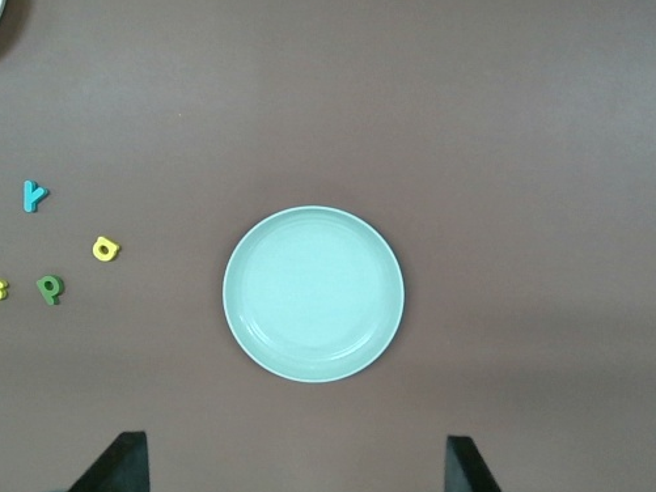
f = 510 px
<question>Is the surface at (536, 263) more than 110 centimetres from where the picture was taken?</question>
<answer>No.</answer>
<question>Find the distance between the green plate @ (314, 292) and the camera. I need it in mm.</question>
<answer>572 millimetres or so.</answer>
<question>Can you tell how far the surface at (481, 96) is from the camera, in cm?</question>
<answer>About 54.2 centimetres.</answer>
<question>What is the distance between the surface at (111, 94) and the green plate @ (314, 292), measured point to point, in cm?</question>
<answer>Looks like 31.0 centimetres.</answer>
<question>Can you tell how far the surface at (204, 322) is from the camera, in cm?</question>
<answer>58.9 centimetres, roughly.</answer>
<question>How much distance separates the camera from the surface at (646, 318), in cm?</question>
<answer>About 56.6 centimetres.</answer>
